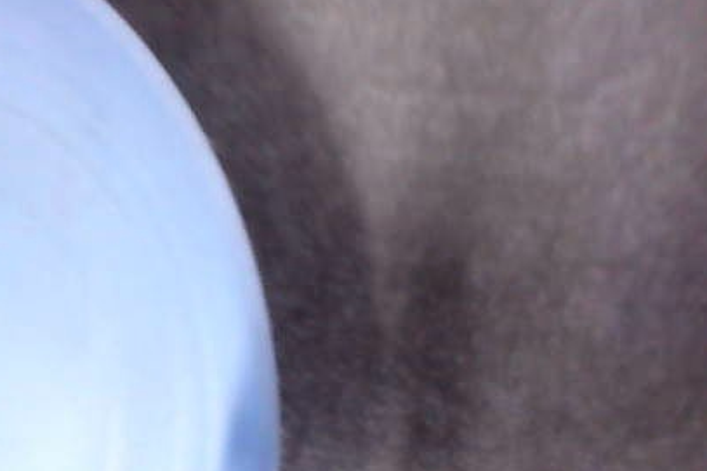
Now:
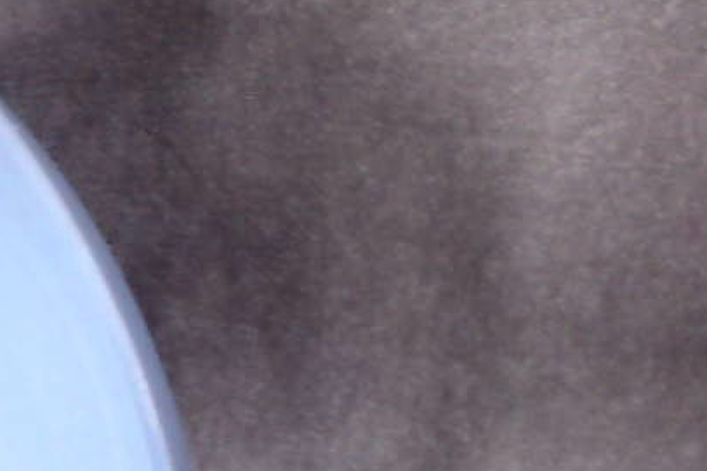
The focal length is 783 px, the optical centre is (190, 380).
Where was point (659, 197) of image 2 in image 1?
[699, 172]
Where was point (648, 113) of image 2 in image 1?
[686, 57]
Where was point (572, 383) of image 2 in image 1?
[581, 418]
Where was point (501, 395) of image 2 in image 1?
[489, 431]
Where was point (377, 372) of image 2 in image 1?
[335, 400]
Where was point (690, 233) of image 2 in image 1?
out of view
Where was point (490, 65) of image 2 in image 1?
out of view
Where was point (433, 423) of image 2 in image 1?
[405, 464]
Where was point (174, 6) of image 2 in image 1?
out of view
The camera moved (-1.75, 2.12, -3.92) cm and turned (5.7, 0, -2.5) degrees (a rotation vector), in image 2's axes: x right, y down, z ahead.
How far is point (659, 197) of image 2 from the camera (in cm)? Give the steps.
Same point in image 1: (699, 172)
Lens distortion: small
Corrected for the turn = (699, 172) rotated by (-5.7, 0, 2.5) degrees = (696, 275)
Shift in y = 275 − 197 = 78 px
Pixels from centre = 275 − 380 = -105 px
Depth = (focal length × move down − pixels from centre × move ahead) / shift = (783 × 2.12 − (-105) × (-3.92)) / 78 = (1659.96 − 411.6) / 78 = 1248.36 / 78 = 16.0 cm
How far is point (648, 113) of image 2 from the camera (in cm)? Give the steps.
Same point in image 1: (686, 57)
Lens distortion: small
Corrected for the turn = (686, 57) rotated by (-5.7, 0, 2.5) degrees = (681, 166)
Shift in y = 166 − 113 = 53 px
Pixels from centre = 166 − 380 = -214 px
Depth = (focal length × move down − pixels from centre × move ahead) / shift = (783 × 2.12 − (-214) × (-3.92)) / 53 = (1659.96 − 838.88) / 53 = 821.08 / 53 = 15.5 cm
